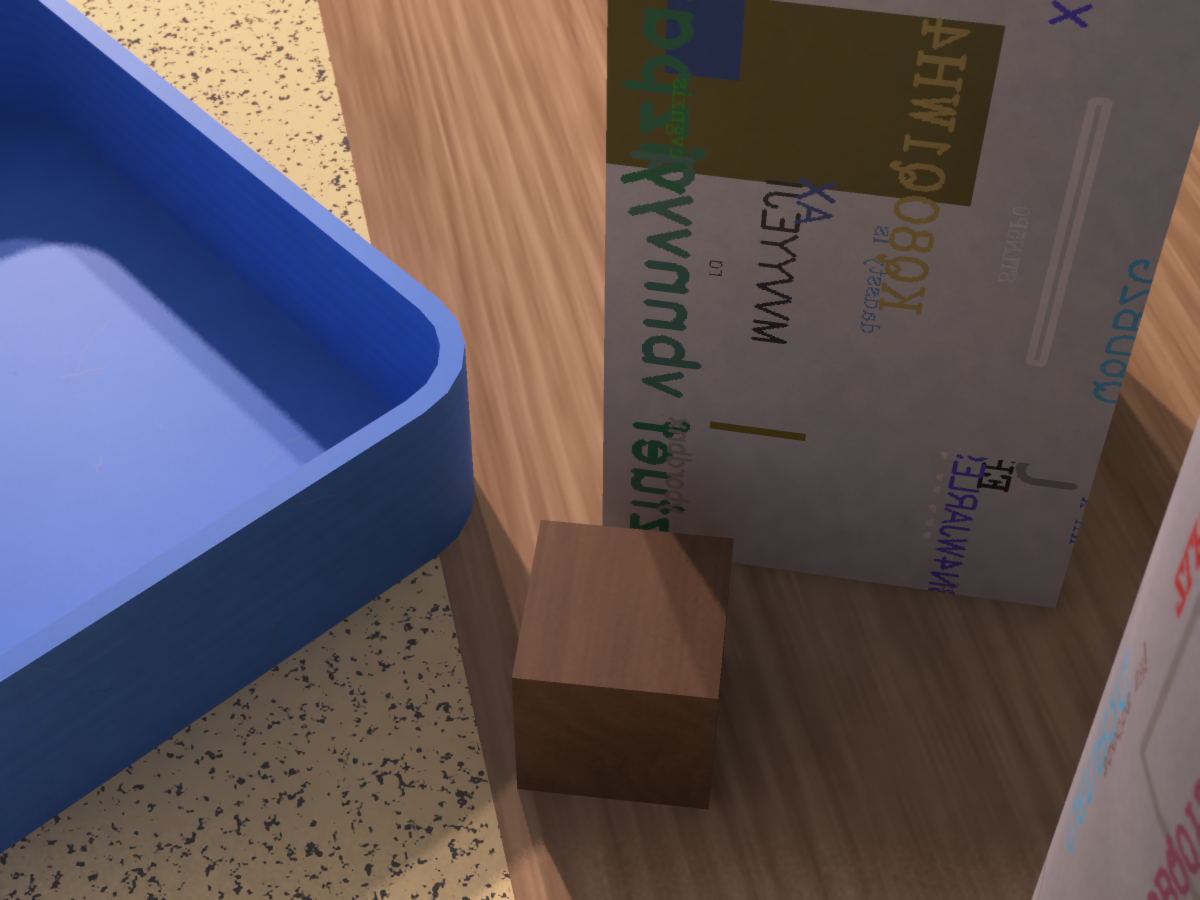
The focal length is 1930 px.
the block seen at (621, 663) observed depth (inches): 10.6
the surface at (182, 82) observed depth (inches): 15.8
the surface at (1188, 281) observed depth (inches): 14.3
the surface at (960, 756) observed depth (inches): 11.5
